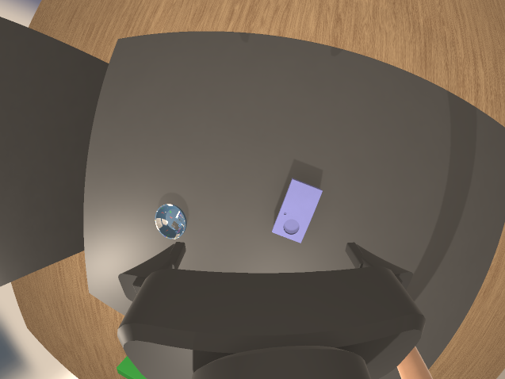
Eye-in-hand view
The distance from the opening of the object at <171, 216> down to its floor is 2 cm.
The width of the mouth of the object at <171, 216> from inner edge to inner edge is 6 cm.
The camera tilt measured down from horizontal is 79 degrees.
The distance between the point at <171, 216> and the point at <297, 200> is 24 cm.
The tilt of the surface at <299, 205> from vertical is 90 degrees.
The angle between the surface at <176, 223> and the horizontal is 0 degrees.
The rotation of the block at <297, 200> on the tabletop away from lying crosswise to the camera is 70 degrees.
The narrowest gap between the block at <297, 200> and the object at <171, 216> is 15 cm.
